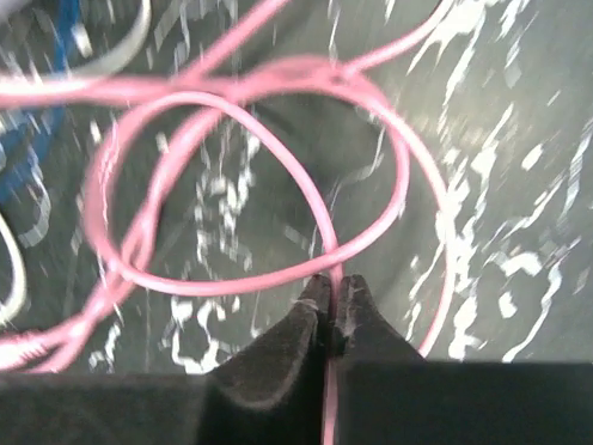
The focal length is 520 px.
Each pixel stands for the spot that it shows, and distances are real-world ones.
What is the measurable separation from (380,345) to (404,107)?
0.143 meters

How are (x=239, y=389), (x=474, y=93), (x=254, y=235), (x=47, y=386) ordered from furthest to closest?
(x=254, y=235)
(x=474, y=93)
(x=239, y=389)
(x=47, y=386)

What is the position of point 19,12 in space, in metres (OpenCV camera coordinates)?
(-0.105, -0.081, 0.213)

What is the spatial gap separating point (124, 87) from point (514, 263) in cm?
18.1

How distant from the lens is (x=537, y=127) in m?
0.209

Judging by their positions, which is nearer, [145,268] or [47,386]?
[47,386]

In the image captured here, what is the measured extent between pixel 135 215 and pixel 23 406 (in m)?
0.202

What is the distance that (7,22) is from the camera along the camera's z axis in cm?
21.4

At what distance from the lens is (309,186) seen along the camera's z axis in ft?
0.724

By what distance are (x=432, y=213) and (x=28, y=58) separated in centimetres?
17.4

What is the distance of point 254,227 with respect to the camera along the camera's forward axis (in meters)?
0.228

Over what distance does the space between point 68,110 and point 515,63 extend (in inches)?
7.20

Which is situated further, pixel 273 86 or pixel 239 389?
pixel 273 86

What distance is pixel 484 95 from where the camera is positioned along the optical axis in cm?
20.8

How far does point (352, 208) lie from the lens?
0.223 meters

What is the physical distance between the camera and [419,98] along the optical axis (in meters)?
0.210

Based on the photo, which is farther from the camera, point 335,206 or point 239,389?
point 335,206

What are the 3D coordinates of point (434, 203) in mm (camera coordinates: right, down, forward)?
(60, -8, 220)

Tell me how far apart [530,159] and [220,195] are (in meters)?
0.133

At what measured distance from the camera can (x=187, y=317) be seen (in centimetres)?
23.9

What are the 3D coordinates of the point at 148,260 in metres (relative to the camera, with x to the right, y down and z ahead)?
(-0.063, 0.016, 0.234)

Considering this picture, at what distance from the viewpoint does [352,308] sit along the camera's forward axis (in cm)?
11.4

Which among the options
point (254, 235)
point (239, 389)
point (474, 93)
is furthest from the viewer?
point (254, 235)
